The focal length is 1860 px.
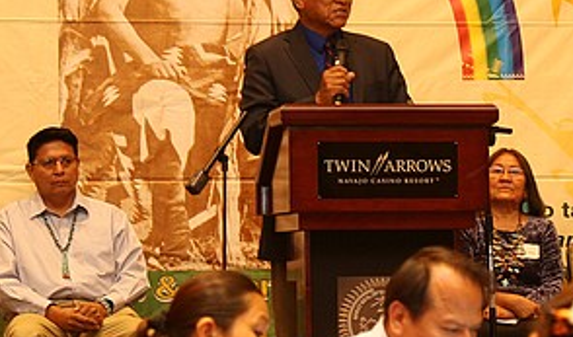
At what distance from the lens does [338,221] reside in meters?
4.94

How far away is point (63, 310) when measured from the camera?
7.29 m

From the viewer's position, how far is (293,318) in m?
5.31

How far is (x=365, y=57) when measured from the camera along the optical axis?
6.08 m

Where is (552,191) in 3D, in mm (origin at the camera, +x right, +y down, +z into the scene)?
(1162, 103, 8075)

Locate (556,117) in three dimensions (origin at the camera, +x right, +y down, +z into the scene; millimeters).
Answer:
(1182, -221, 8087)

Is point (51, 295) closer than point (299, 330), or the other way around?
point (299, 330)

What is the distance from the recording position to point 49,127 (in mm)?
7834

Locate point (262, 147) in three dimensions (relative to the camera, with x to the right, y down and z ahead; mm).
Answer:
(-72, -64, 5508)

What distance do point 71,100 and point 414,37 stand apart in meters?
1.50

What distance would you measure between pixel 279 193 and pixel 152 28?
9.51 feet

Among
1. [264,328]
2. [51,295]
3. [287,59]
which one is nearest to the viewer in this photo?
[264,328]

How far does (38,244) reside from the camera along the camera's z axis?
7512 millimetres

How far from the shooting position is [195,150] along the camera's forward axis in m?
7.91

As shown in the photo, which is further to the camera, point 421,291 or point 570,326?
point 421,291

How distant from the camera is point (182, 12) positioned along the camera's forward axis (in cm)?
795

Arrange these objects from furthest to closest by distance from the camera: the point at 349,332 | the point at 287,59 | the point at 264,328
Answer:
1. the point at 287,59
2. the point at 349,332
3. the point at 264,328

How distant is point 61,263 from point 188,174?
749mm

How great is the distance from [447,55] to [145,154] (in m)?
1.38

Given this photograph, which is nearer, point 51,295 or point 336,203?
point 336,203

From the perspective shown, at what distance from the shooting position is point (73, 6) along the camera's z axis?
25.9ft

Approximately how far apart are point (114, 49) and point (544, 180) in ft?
6.38

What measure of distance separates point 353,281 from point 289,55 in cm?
122
